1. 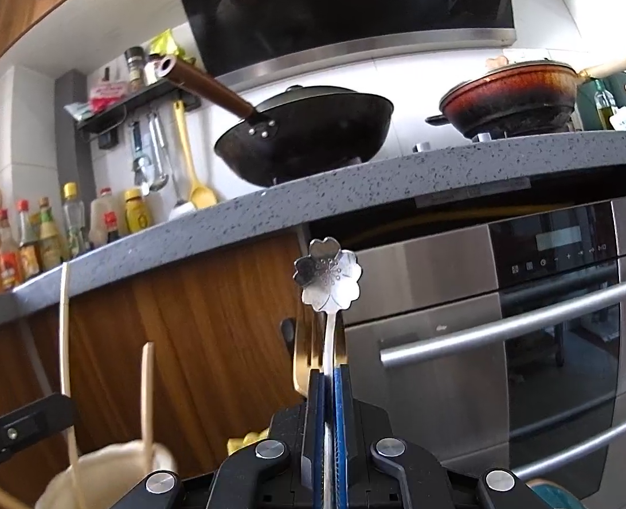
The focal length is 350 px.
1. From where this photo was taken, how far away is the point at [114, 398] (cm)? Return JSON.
{"estimate_cm": 41.4}
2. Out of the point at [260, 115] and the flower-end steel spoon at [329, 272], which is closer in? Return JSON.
{"estimate": "flower-end steel spoon at [329, 272]"}
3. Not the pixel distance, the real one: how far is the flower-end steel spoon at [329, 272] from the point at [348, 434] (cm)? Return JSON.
{"estimate_cm": 7.2}
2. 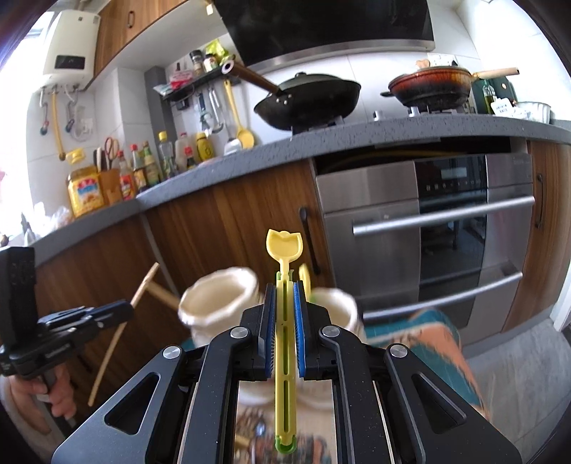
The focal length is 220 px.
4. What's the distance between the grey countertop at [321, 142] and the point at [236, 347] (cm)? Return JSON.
{"estimate_cm": 35.5}
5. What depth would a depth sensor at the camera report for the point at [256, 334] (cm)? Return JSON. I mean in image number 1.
{"estimate_cm": 38.3}
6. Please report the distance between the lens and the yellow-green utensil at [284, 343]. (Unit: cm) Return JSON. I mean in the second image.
{"estimate_cm": 10.0}
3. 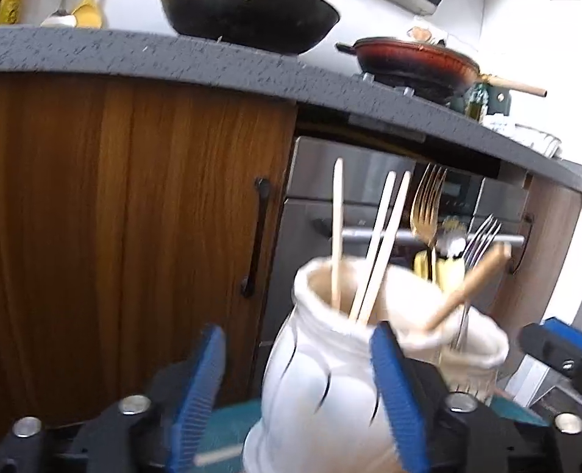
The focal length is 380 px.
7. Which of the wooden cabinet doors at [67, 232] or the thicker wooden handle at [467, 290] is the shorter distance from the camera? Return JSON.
{"estimate": "thicker wooden handle"}
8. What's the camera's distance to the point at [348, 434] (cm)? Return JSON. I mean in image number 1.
{"estimate_cm": 7.8}
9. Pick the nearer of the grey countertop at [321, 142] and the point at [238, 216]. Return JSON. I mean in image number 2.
{"estimate": "grey countertop at [321, 142]"}
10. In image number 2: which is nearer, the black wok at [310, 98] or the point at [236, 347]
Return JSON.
{"estimate": "point at [236, 347]"}
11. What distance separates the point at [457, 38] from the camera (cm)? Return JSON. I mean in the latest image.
{"estimate_cm": 116.9}
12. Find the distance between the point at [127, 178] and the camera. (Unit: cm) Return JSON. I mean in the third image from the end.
{"estimate_cm": 95.9}
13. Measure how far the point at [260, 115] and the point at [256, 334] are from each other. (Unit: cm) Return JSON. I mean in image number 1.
{"estimate_cm": 32.9}
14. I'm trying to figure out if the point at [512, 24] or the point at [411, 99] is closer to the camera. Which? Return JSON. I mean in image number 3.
{"estimate": "point at [411, 99]"}
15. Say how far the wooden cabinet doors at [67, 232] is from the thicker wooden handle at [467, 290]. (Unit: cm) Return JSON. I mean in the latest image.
{"estimate_cm": 37.4}
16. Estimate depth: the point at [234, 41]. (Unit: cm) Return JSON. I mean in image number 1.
{"estimate_cm": 80.4}
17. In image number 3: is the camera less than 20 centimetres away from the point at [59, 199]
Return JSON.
{"estimate": false}
